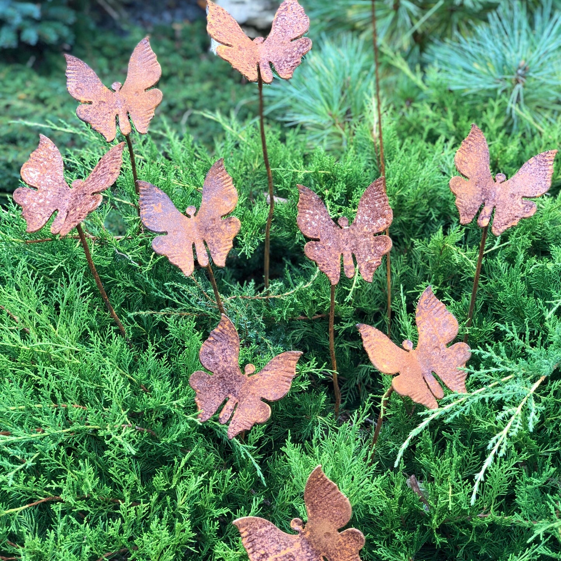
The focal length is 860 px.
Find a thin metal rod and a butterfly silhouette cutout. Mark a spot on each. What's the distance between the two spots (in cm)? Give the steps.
Thin metal rod: at (269, 176), depth ~ 93.8 cm
Butterfly silhouette cutout: at (423, 354), depth ~ 81.2 cm
Offset in the image plane ~ 23.3 cm
Depth offset = 93.8 - 81.2 = 12.6 cm
Distance = sqrt(offset in the image plane**2 + depth offset**2) = sqrt(23.3**2 + 12.6**2) = 26.5 cm
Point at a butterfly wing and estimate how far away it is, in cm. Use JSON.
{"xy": [436, 344], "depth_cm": 81.8}
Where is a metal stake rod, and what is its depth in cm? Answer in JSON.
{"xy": [476, 282], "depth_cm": 87.1}
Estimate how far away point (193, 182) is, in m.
1.050
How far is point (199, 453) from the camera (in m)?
0.849
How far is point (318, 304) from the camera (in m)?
0.974
